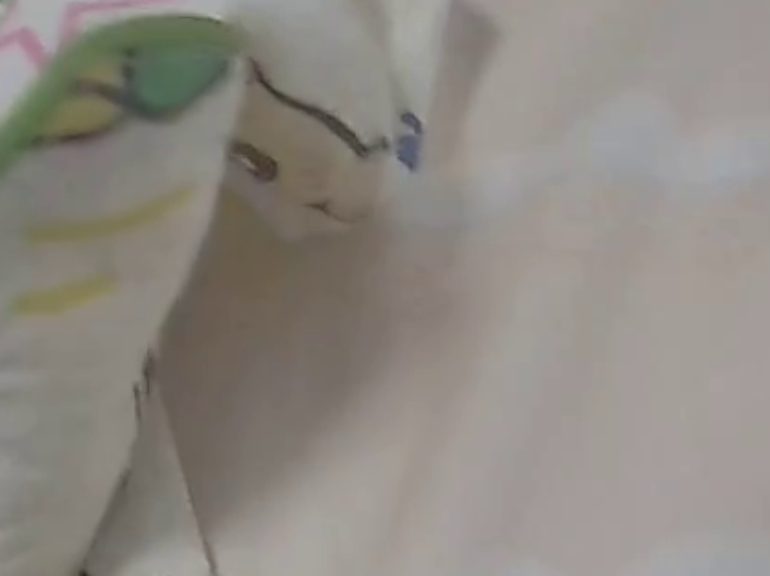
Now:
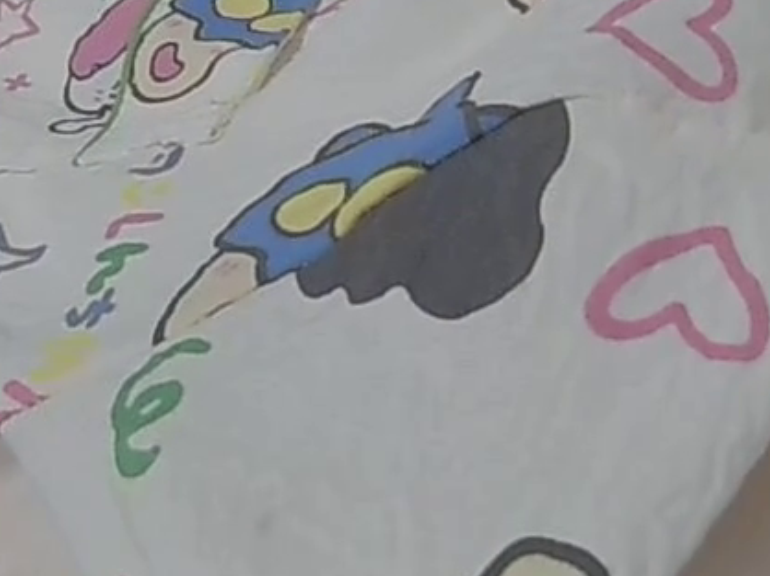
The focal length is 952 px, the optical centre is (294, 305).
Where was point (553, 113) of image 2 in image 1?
moved
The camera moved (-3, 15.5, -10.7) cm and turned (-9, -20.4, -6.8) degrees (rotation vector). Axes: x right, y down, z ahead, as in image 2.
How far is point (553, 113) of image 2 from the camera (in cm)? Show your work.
In image 1: it moved, so can't triangulate
Estimated depth ≈ 11.4 cm
